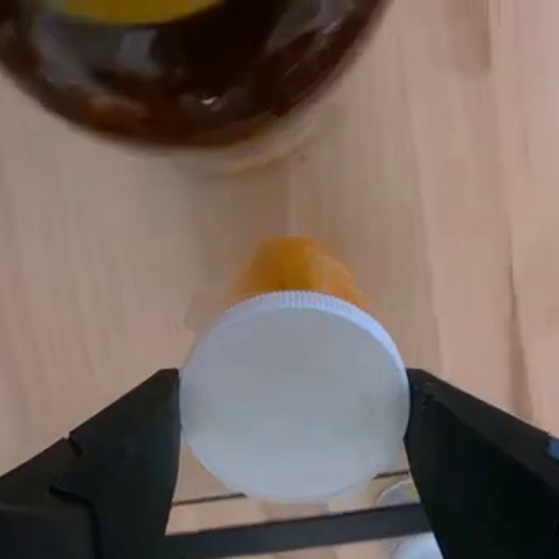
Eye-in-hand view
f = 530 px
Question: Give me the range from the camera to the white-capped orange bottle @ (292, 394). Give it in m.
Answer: The white-capped orange bottle @ (292, 394) sits 0.101 m from the camera.

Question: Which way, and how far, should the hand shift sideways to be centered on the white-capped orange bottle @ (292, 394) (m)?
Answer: With respect to the gripper tips, the lateral displacement of the white-capped orange bottle @ (292, 394) is 0.002 m to the left.

